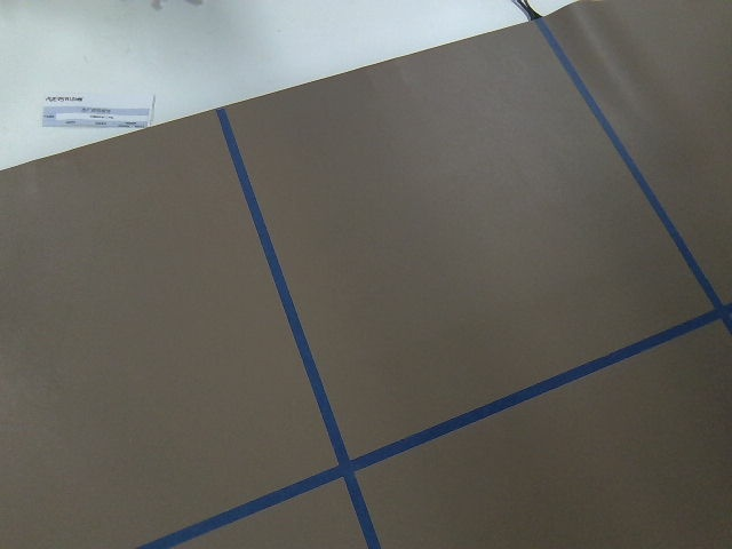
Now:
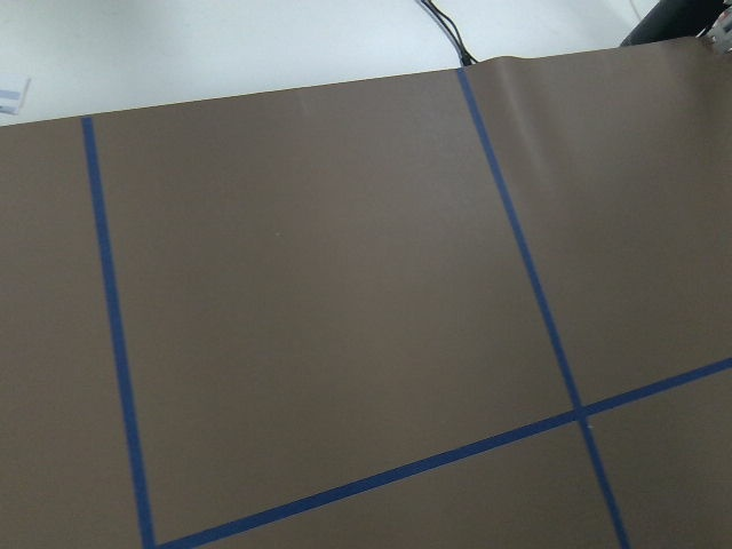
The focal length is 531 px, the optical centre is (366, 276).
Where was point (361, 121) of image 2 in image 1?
[458, 77]
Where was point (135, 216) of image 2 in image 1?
[276, 185]
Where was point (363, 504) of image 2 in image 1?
[527, 414]
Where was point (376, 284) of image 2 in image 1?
[500, 216]
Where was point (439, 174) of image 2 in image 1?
[539, 113]
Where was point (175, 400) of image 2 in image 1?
[340, 337]
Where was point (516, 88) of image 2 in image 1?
[595, 27]
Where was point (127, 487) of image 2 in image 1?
[312, 416]
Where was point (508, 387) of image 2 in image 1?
[645, 294]
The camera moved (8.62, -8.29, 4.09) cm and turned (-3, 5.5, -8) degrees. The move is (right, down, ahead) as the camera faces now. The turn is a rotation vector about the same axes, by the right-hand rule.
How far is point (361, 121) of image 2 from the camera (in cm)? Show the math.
Same point in image 1: (458, 77)
Lens distortion: small
With the camera's turn undone = (458, 77) rotated by (3, -5.5, 8) degrees = (436, 59)
Shift in x = 436 − 361 = 75 px
Pixels from centre = 436 − 366 = 70 px
Depth = (focal length × move right − pixels from centre × move ahead) ÷ shift = (531 × 8.62 − 70 × 4.09) ÷ 75 = (4577.22 − 286.3) ÷ 75 = 4290.92 ÷ 75 = 57.2 cm
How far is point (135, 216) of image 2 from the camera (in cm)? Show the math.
Same point in image 1: (276, 185)
Lens distortion: small
With the camera's turn undone = (276, 185) rotated by (3, -5.5, 8) degrees = (237, 138)
Shift in x = 237 − 135 = 102 px
Pixels from centre = 237 − 366 = -129 px
Depth = (focal length × move right − pixels from centre × move ahead) ÷ shift = (531 × 8.62 − (-129) × 4.09) ÷ 102 = (4577.22 − (-527.61)) ÷ 102 = 5104.83 ÷ 102 = 50.0 cm
